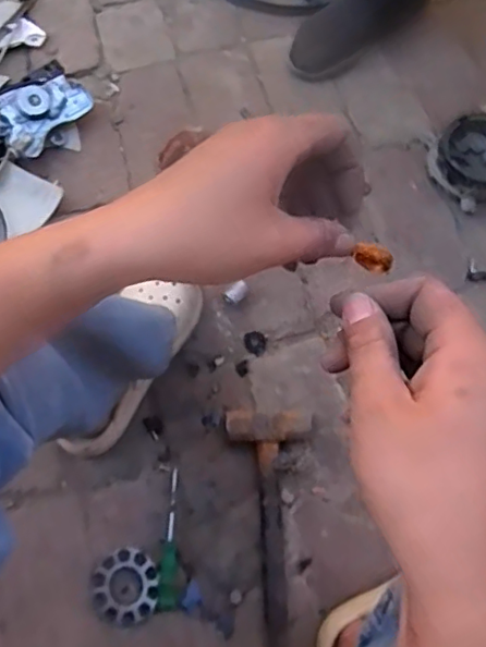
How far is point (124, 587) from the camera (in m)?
0.721
